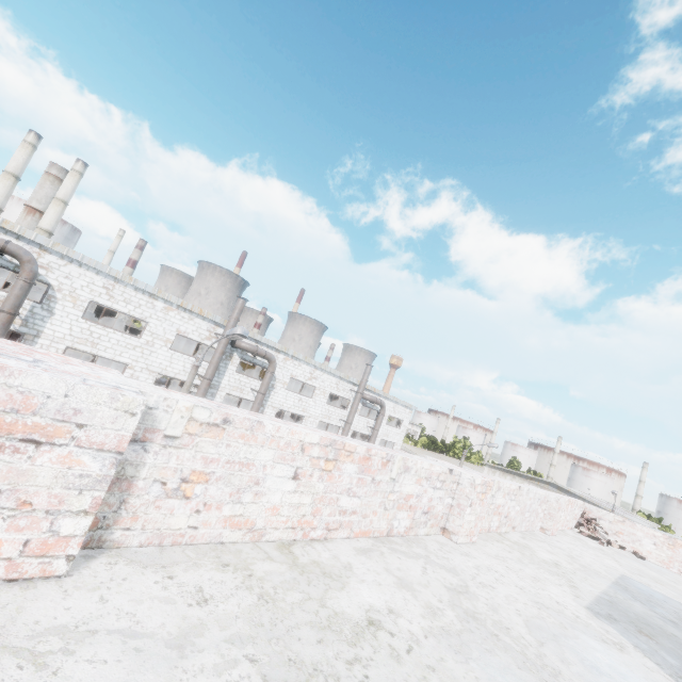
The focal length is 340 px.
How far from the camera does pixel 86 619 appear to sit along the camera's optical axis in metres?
1.30

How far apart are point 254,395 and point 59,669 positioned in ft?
78.8

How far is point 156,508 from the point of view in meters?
1.87

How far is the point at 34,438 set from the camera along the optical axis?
52.3 inches

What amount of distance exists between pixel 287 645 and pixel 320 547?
3.66ft

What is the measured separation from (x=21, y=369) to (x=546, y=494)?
8673 millimetres

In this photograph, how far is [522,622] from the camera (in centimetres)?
267

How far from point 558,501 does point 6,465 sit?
8.80m

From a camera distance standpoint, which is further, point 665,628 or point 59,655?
point 665,628

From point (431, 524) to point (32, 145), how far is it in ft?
278

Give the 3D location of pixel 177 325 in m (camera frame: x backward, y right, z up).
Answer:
(-20.25, -9.71, 0.92)

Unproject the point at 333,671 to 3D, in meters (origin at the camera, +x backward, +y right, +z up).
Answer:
(-1.50, -0.04, -1.46)

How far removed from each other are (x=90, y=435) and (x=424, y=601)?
2407mm

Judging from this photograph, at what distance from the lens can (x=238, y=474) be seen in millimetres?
2182

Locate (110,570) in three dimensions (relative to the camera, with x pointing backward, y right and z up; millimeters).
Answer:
(-1596, -1080, -1075)

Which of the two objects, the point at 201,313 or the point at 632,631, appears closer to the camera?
the point at 632,631

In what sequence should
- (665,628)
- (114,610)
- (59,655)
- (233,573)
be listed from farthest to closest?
(665,628), (233,573), (114,610), (59,655)

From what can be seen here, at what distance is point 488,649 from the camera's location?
213cm

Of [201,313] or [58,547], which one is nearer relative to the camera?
[58,547]

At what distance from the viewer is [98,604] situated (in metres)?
1.39

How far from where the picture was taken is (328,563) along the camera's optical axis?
2445mm

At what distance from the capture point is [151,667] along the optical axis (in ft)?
3.99

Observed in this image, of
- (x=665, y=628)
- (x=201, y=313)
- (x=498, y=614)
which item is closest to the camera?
(x=498, y=614)
